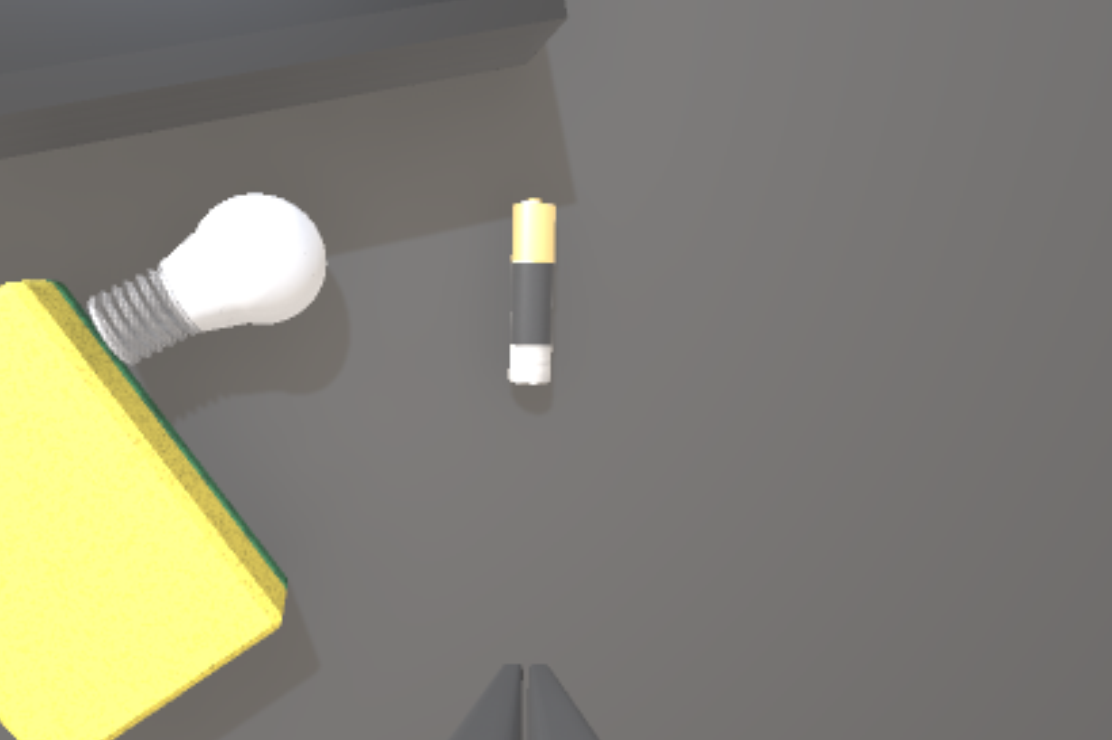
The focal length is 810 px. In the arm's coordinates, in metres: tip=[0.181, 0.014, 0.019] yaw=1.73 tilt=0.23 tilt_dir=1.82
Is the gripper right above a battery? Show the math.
Battery: at (532, 291)
Going straight down, the gripper lands at: (457, 542)
Gap right in the picture ≈ 0.017 m
Gap up in the picture ≈ 0.065 m
Picture right, in the arm's axes = (cos(yaw), sin(yaw)) = (cos(1.73), sin(1.73)) = (-0.159, 0.987)
Picture up, in the arm's axes = (-sin(yaw), cos(yaw)) = (-0.987, -0.159)
Move = gap right * picture right + gap up * picture up = 0.017 * (-0.159, 0.987) + 0.065 * (-0.987, -0.159) = (-0.067, 0.006) m
Target = tip + move = (0.181, 0.014) + (-0.067, 0.006) = (0.114, 0.020) m
Distance to move = sqrt((-0.067)^2 + 0.006^2) = 0.067 m
Lined up (within 0.02 m)? 0.067 >= 0.02, so no
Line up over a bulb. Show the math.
Bulb: at (218, 277)
Going straight down, the gripper lands at: (457, 542)
Gap right in the picture ≈ -0.054 m
Gap up in the picture ≈ 0.068 m
Picture right, in the arm's axes = (cos(yaw), sin(yaw)) = (cos(1.73), sin(1.73)) = (-0.159, 0.987)
Picture up, in the arm's axes = (-sin(yaw), cos(yaw)) = (-0.987, -0.159)
Move = gap right * picture right + gap up * picture up = -0.054 * (-0.159, 0.987) + 0.068 * (-0.987, -0.159) = (-0.059, -0.064) m
Target = tip + move = (0.181, 0.014) + (-0.059, -0.064) = (0.122, -0.050) m
Distance to move = sqrt((-0.059)^2 + (-0.064)^2) = 0.087 m
Lined up already (within 0.02 m)? 0.087 >= 0.02, so no
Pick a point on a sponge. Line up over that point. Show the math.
Sponge: at (42, 521)
Going straight down, the gripper lands at: (457, 542)
Gap right in the picture ≈ -0.090 m
Gap up in the picture ≈ 0.019 m
Picture right, in the arm's axes = (cos(yaw), sin(yaw)) = (cos(1.73), sin(1.73)) = (-0.159, 0.987)
Picture up, in the arm's axes = (-sin(yaw), cos(yaw)) = (-0.987, -0.159)
Move = gap right * picture right + gap up * picture up = -0.090 * (-0.159, 0.987) + 0.019 * (-0.987, -0.159) = (-0.004, -0.092) m
Target = tip + move = (0.181, 0.014) + (-0.004, -0.092) = (0.177, -0.078) m
Distance to move = sqrt((-0.004)^2 + (-0.092)^2) = 0.092 m
Lined up already (within 0.02 m)? 0.092 >= 0.02, so no
